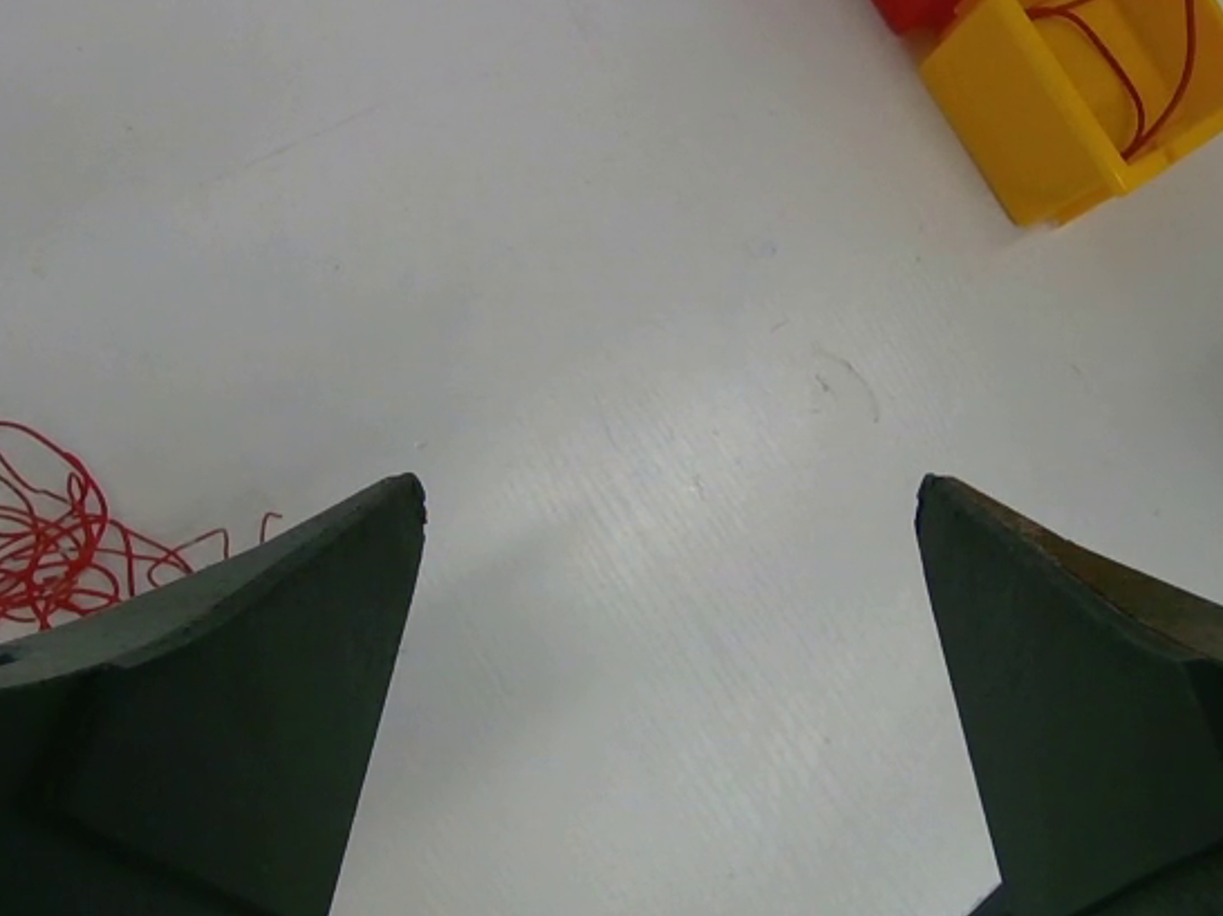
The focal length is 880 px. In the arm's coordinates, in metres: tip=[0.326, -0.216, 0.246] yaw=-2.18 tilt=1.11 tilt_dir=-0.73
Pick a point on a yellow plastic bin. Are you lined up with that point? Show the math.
Yellow plastic bin: pixel (1038, 106)
Spot straight below the gripper: (538, 547)
Offset right in the image ≈ 0.211 m
Offset up in the image ≈ 0.197 m
Image right, in the arm's axes = (cos(yaw), sin(yaw)) = (cos(-2.18), sin(-2.18)) = (-0.572, -0.820)
Image up, in the arm's axes = (-sin(yaw), cos(yaw)) = (0.820, -0.572)
Move = offset right × image right + offset up × image up = 0.211 × (-0.572, -0.820) + 0.197 × (0.820, -0.572) = (0.041, -0.286) m
New position = tip + move = (0.326, -0.216) + (0.041, -0.286) = (0.367, -0.502) m
Length of the move = √(0.041² + (-0.286)²) = 0.289 m
Lined up (within 0.02 m)? 0.289 ≥ 0.02, so no
